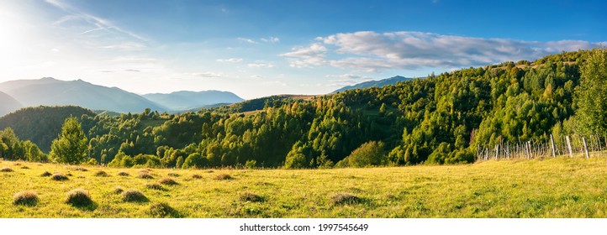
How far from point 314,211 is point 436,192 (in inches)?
376

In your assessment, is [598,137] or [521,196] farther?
[598,137]

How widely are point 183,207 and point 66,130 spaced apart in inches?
2743

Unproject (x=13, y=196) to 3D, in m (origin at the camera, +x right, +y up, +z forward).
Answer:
(-15.44, -4.22, 17.78)

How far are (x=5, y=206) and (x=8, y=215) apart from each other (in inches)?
56.9

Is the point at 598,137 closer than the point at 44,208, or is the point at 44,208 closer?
the point at 44,208

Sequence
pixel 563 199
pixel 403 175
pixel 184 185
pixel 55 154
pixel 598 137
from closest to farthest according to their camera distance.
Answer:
pixel 563 199 < pixel 184 185 < pixel 403 175 < pixel 598 137 < pixel 55 154

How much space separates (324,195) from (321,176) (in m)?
11.4

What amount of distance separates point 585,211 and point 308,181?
17.7 metres

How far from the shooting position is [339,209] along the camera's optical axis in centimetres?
1692

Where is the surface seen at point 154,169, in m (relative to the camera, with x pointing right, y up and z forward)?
(-16.49, -5.81, 36.97)

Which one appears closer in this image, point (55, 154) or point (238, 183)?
point (238, 183)

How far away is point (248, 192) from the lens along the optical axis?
19953mm

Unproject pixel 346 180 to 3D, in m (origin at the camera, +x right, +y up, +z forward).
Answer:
(3.68, -5.40, 28.45)

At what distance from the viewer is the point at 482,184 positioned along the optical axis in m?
24.6

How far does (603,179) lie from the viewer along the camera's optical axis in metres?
22.8

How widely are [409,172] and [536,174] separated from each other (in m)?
11.5

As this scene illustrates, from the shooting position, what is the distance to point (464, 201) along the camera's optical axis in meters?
18.4

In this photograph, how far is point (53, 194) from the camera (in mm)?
18828

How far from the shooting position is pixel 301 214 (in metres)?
16.2

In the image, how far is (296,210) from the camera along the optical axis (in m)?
16.9

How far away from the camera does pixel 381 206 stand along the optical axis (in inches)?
693

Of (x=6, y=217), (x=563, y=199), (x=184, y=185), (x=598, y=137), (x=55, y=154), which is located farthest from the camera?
(x=55, y=154)
